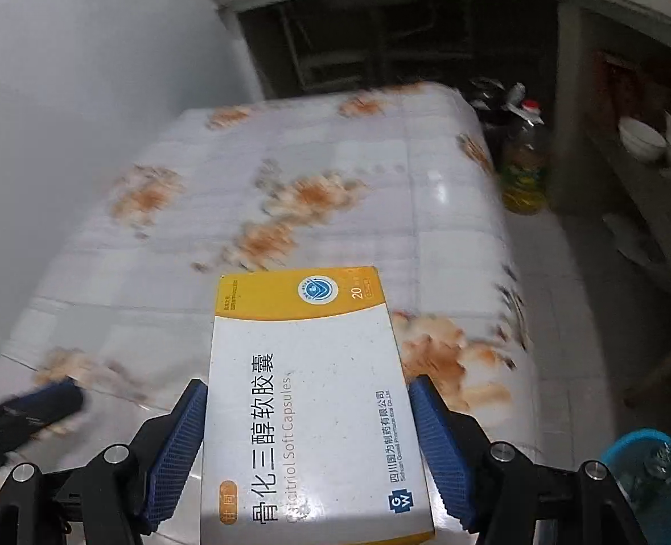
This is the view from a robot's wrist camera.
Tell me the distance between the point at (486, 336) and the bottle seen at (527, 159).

About 84.9 centimetres

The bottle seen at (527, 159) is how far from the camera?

About 85.6 centimetres

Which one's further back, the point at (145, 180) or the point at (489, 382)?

The point at (145, 180)

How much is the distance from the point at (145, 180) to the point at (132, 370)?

About 36.5 centimetres

